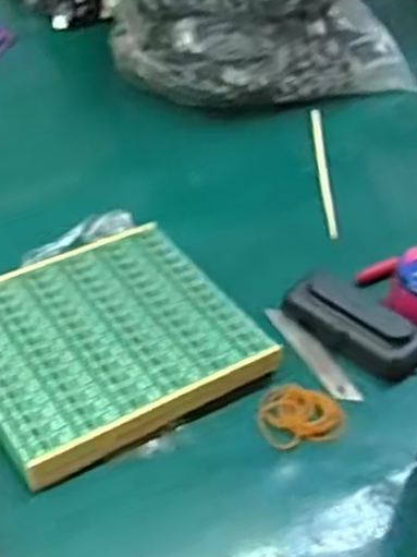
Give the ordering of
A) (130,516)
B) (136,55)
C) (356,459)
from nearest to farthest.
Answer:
(130,516) → (356,459) → (136,55)

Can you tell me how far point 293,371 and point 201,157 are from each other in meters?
0.321

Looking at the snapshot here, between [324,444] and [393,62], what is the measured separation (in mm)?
463

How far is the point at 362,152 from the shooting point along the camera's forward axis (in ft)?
2.699

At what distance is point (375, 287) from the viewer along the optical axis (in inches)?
25.27

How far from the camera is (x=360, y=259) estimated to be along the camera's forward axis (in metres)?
0.680

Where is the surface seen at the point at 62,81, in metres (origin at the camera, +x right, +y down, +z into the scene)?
(-0.162, -0.217, 0.910)

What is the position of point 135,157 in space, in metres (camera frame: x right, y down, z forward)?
(-0.078, -0.126, 0.869)

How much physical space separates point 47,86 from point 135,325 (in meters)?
0.417

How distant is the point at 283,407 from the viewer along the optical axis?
55.1cm

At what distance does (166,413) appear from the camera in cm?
53.4

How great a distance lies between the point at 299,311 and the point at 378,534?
7.19 inches

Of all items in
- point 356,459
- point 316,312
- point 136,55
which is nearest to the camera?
point 356,459

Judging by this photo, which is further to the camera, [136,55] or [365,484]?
[136,55]

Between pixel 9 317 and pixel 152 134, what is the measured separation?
14.51 inches

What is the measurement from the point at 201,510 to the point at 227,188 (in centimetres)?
39.0

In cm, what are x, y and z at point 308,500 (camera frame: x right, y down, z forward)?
(6.2, 13.9, 51.1)

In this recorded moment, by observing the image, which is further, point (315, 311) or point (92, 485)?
point (315, 311)

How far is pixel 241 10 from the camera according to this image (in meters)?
0.778

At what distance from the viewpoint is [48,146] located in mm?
845

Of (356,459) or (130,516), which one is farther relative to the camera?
(356,459)

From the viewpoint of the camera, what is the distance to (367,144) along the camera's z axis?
2.739 ft

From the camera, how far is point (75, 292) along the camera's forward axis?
0.599m
